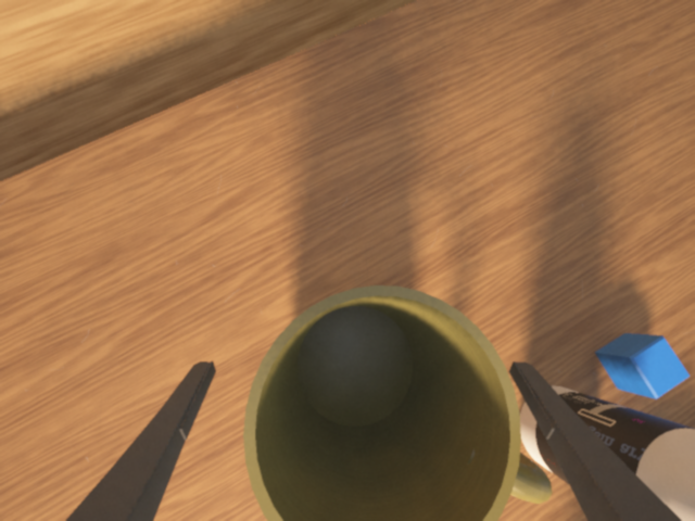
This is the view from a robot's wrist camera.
The bottle at pixel (633, 443) and the block at pixel (642, 364): which is further from the camera?
Answer: the block
Work out how far the mug at pixel (386, 416) is from the camera's viewpoint. Use metres.
Answer: 0.18 m
In this picture, how far from the camera is pixel (617, 32) in metres?
Answer: 0.24 m
Find the distance between pixel (431, 283) and the camera. Use metres.
Answer: 0.20 m
what depth is pixel (155, 40) at
Use metres.
Answer: 0.32 m
If I drew a straight line from the bottle at pixel (633, 443) to the mug at pixel (386, 416), how long would it be in metres?
Answer: 0.11 m
Quick one: depth of pixel (484, 56) in metres?
Answer: 0.23 m
